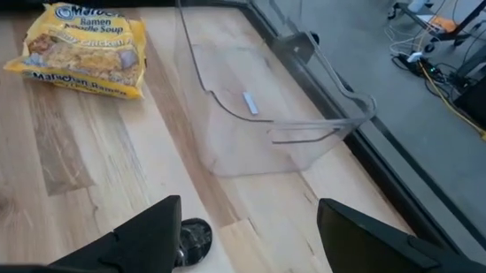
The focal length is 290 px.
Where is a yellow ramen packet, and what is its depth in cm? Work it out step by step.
Location: (83, 54)
Opposite edges: (25, 37), (144, 60)
Apparent size = √((144 − 25)² + (60 − 37)²) = 121 px
True size ≈ 13.0 cm
Distance = focal length × true size ÷ apparent size = 290 × 13.0 ÷ 121 = 31.2 cm
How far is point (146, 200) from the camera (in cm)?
28.1
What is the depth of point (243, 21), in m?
0.509
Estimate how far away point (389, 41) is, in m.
2.787
